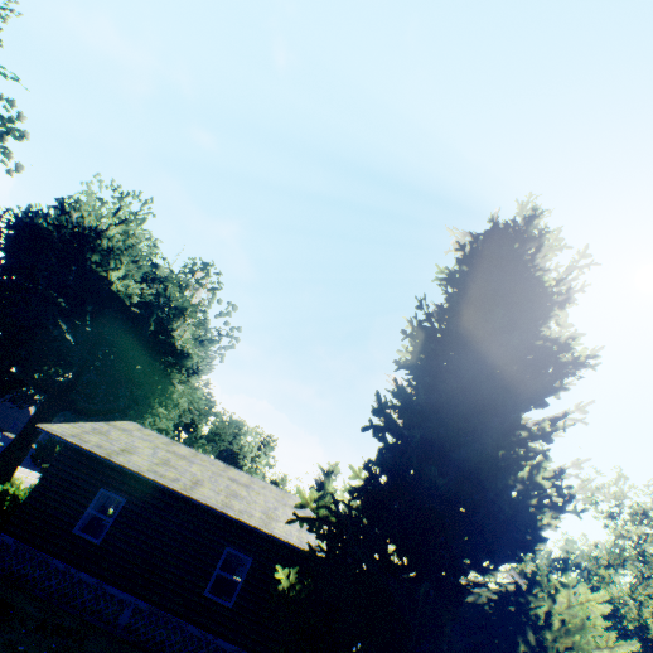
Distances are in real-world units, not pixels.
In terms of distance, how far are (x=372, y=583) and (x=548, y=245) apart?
42.6ft

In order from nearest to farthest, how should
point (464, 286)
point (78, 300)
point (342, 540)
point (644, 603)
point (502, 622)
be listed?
point (502, 622) → point (342, 540) → point (464, 286) → point (78, 300) → point (644, 603)

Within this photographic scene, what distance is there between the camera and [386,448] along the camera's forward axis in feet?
37.9

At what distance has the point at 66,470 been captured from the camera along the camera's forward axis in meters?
14.3

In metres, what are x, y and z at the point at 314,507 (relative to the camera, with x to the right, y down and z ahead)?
(-0.35, 5.46, 11.72)

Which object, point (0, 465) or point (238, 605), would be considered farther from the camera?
point (0, 465)

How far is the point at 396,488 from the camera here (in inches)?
428

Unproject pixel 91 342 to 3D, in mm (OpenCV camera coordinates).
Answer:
(-17491, 1292, 30126)

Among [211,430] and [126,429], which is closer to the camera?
[126,429]

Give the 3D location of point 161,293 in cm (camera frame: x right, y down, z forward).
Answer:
(-1209, -233, 3005)

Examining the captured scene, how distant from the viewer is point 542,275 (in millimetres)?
15695

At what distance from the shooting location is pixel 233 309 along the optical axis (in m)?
37.0

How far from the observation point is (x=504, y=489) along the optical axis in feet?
32.0

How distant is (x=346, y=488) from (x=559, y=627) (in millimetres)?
7445

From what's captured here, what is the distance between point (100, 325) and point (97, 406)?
27.7ft

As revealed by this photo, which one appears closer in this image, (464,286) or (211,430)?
(464,286)

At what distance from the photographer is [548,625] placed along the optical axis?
25.2 ft

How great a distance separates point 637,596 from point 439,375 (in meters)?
30.2

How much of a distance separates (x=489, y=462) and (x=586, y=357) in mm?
6158

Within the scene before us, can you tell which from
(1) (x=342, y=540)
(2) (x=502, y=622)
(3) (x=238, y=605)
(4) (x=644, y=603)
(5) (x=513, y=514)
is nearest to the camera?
(2) (x=502, y=622)

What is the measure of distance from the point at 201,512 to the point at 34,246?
20078 mm

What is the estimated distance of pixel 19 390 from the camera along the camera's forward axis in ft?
118

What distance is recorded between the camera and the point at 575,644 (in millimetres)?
7417
